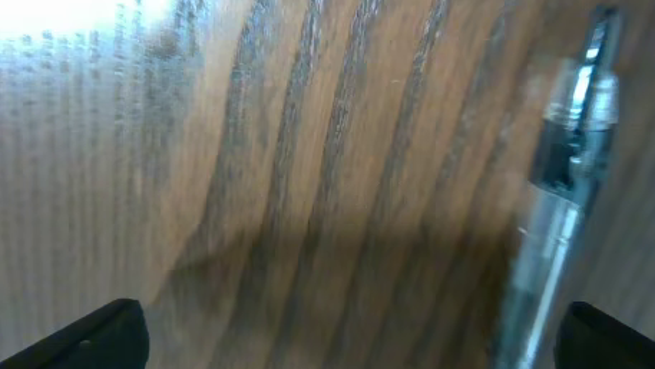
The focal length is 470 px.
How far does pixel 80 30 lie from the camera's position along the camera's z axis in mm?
87

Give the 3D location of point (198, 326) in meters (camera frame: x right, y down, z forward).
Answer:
(-0.031, 0.034, 0.115)

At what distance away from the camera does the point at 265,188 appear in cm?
9.8

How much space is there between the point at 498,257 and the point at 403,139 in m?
0.04

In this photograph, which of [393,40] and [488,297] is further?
[488,297]

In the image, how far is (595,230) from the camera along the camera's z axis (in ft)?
0.33

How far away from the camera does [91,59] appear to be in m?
0.09

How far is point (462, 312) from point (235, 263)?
0.05 m

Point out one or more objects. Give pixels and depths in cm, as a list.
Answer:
- pen (556, 213): 9.5 cm

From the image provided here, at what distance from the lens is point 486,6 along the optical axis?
8.1 centimetres

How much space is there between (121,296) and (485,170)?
8.7 centimetres

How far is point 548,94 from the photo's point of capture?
8.7 cm

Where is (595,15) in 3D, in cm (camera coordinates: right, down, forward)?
(4.9, -3.1, 8.1)

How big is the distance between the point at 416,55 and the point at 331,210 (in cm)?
3.6

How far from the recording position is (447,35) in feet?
0.27

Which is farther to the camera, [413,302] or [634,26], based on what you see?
[413,302]

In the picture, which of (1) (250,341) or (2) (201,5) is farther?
(1) (250,341)

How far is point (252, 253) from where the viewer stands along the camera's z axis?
0.345 feet
